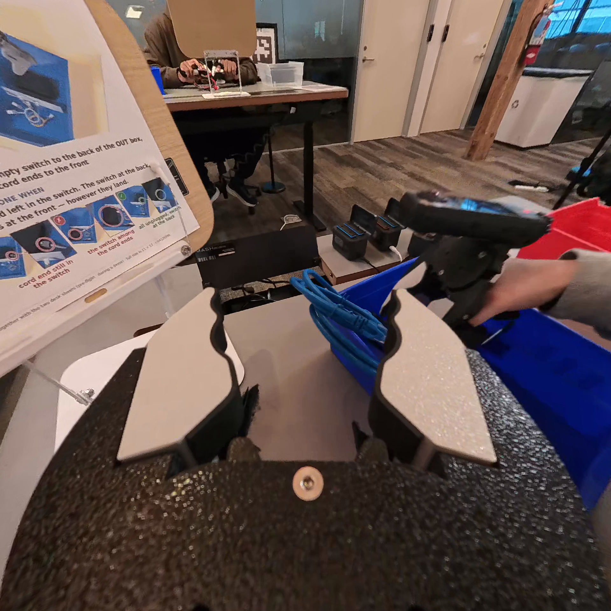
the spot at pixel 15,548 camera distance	4 cm
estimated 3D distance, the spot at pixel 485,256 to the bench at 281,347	28 cm
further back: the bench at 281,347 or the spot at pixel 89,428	the bench at 281,347
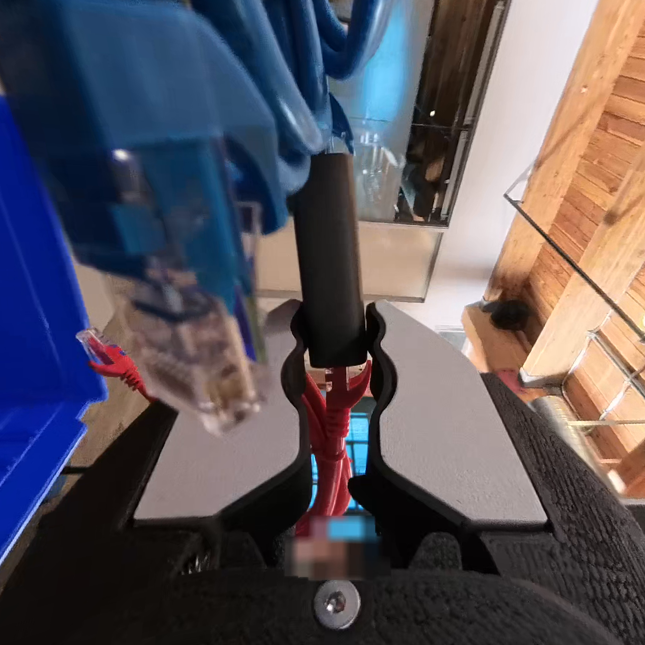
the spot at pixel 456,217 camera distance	404 cm
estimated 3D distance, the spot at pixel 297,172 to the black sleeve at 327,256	4 cm
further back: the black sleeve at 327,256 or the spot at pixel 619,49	the spot at pixel 619,49
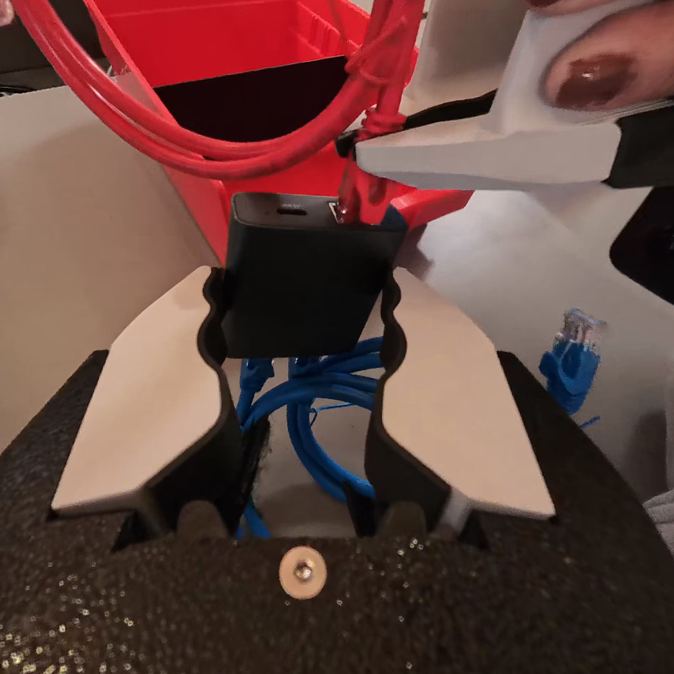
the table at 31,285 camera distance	25 cm
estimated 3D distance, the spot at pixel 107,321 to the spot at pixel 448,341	23 cm
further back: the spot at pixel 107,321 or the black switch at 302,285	the spot at pixel 107,321
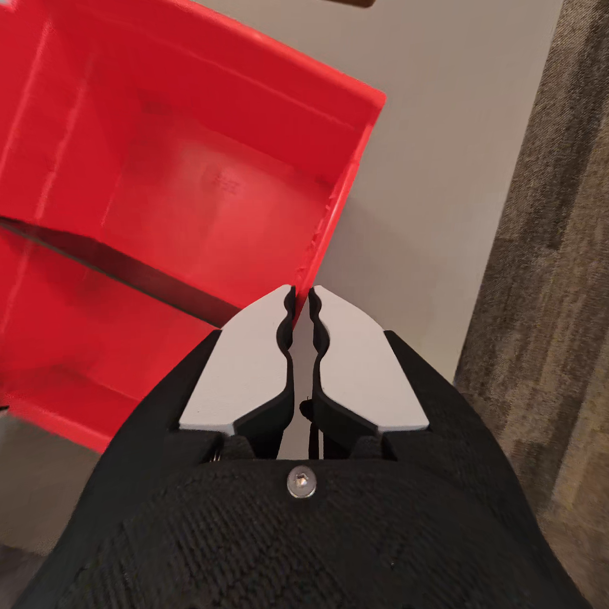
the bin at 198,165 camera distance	23 cm
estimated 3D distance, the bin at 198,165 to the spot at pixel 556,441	152 cm
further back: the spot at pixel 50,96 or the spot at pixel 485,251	the spot at pixel 485,251
